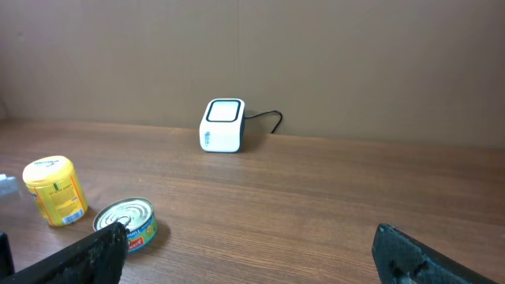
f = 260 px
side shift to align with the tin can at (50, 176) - 10.5 inches left.
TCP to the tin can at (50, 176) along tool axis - 8.4 inches.
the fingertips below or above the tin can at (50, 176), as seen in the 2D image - Below.
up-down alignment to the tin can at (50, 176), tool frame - 4.4 inches down.
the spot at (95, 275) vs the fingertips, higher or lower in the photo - Lower.
